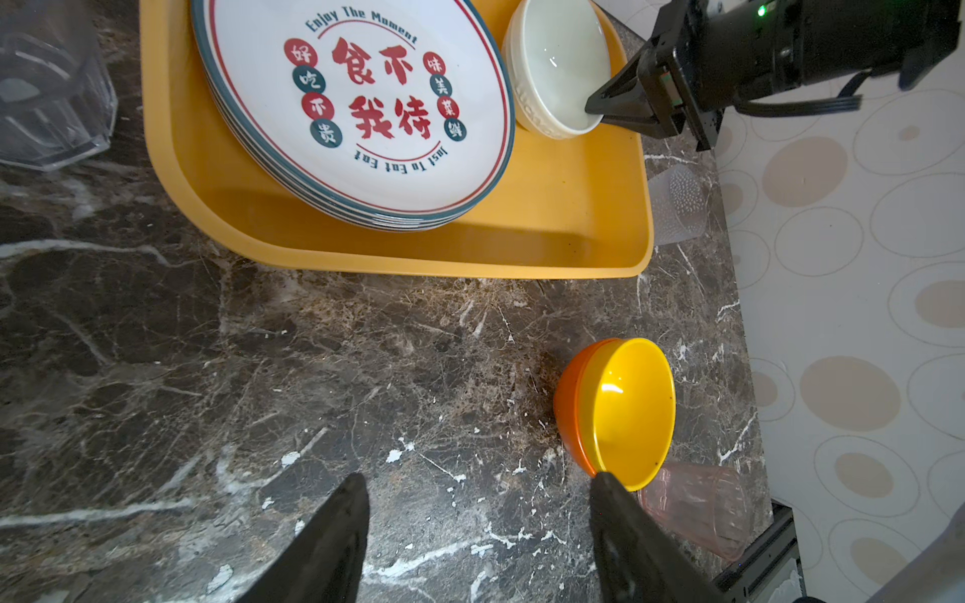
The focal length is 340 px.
**Question:** Along the gripper's forward direction, how far do the fingertips have left to the white bowl near (554, 42), in centimetres?
**Answer:** ~32.5 cm

**Question:** Along the gripper's forward direction, how far do the fingertips have left to the yellow-orange plastic bin near (564, 222), in centimetres?
**Answer:** ~29.2 cm

**Question:** Could you tell me the side and height adjustment to line the gripper up with the white bowl near (554, 42), in centimetres?
**Answer:** Right 7.7 cm, up 14.9 cm

**Question:** Find the left/right offset of the yellow-orange plastic bin near (564, 222) relative to the tips of the gripper. I need it in centimetres.
**Answer:** Right 9.6 cm

